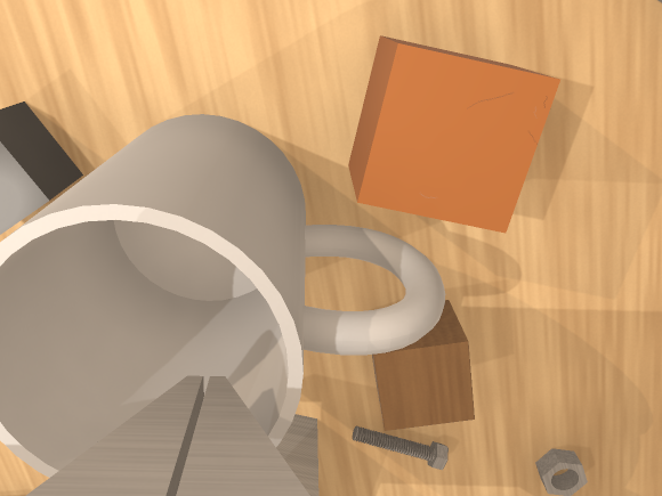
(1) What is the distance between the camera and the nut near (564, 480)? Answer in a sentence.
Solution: Its depth is about 25.7 centimetres.
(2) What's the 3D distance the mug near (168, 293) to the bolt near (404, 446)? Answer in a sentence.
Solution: It comes to 11.0 centimetres.
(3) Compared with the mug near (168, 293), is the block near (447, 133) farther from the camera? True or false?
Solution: false
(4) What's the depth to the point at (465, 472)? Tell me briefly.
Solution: 25.9 centimetres.
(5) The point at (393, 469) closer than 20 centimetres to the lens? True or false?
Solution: false
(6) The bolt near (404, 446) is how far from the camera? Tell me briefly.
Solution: Roughly 24.5 centimetres.
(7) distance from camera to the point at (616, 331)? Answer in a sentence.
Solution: I'd estimate 23.6 centimetres.
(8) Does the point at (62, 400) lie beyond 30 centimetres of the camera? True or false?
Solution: false
